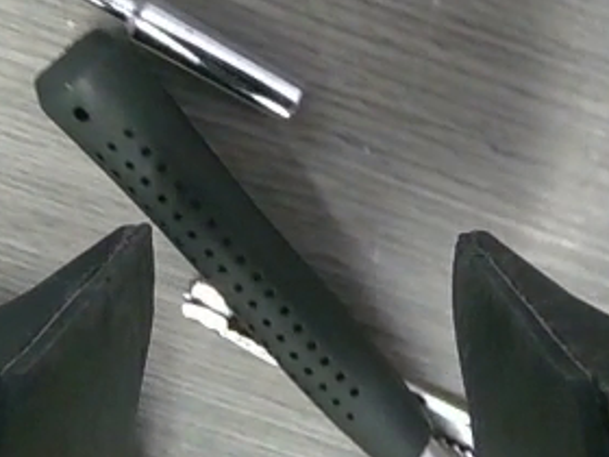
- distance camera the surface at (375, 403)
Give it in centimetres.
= 17.4
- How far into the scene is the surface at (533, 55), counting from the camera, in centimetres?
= 15.8
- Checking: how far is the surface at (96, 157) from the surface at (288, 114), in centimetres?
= 3.6
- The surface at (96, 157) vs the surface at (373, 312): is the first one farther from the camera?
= no
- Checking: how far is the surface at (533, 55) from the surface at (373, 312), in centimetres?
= 6.5
